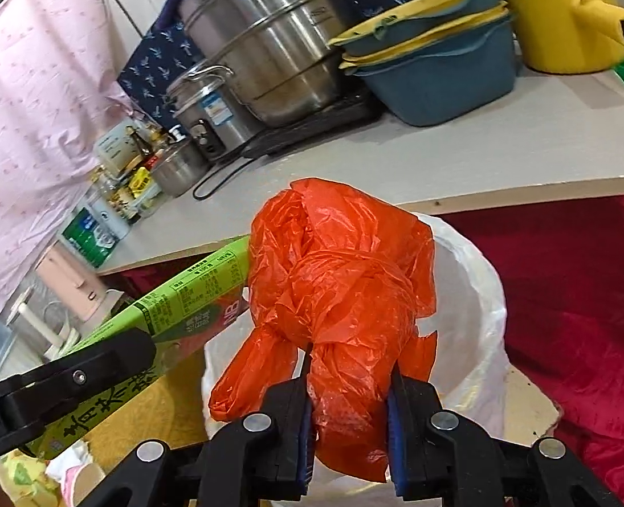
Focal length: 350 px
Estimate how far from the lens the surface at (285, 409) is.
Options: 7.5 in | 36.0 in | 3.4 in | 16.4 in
3.4 in

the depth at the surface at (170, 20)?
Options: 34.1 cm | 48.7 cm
48.7 cm

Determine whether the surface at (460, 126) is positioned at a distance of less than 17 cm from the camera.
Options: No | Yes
No

